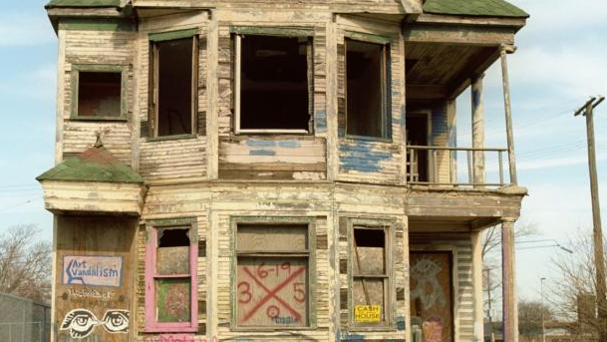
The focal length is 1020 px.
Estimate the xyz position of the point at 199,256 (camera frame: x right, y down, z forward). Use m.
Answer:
(-1.77, 1.46, 17.33)

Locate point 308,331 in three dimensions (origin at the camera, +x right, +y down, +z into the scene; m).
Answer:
(0.08, 2.71, 17.26)

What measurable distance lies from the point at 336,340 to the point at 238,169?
3.35 m

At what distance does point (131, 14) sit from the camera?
18.2 m

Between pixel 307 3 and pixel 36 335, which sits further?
pixel 36 335

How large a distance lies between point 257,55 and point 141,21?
3236 mm

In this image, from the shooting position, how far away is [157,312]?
57.8 feet

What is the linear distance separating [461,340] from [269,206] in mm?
6447

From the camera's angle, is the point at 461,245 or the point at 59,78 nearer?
the point at 59,78

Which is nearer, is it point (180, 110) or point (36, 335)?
point (180, 110)

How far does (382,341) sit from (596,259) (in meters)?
25.0

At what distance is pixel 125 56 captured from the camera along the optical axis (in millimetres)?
18429

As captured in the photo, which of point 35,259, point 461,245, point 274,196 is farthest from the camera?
point 35,259

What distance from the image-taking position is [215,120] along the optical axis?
1748cm

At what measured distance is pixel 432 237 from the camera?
22.0 metres

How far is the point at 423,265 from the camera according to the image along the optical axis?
2207cm

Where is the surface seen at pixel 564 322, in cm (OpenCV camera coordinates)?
(1124, 652, 4445)

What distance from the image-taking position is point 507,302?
18.8 m

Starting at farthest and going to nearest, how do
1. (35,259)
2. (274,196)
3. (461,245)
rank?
(35,259) > (461,245) > (274,196)

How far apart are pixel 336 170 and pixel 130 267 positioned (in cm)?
399

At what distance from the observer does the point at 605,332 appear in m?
40.7

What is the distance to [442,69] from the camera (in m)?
21.6

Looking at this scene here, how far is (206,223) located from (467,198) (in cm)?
497
